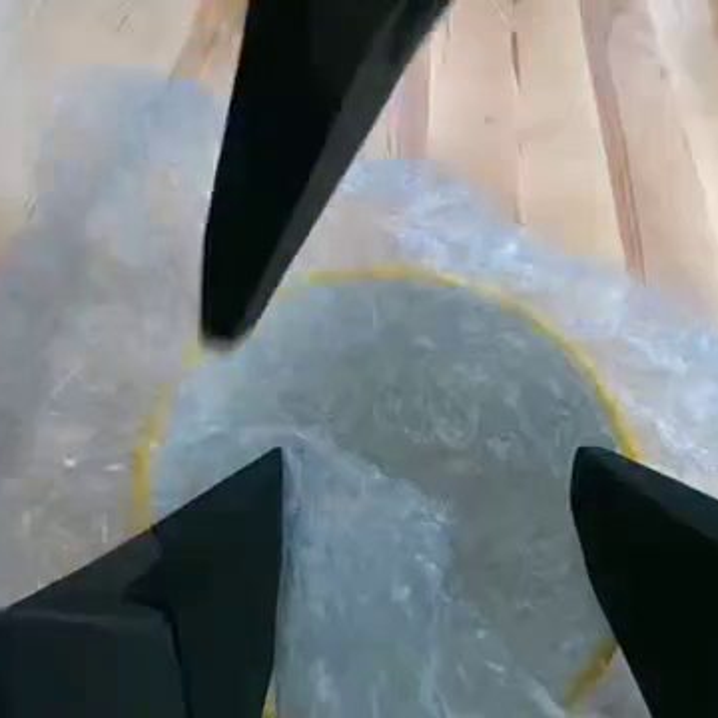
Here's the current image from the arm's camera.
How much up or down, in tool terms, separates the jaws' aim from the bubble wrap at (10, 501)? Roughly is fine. 5 cm down
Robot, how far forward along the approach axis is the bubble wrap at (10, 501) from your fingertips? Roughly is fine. about 7 cm
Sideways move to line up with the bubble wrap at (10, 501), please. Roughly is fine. 12 cm left
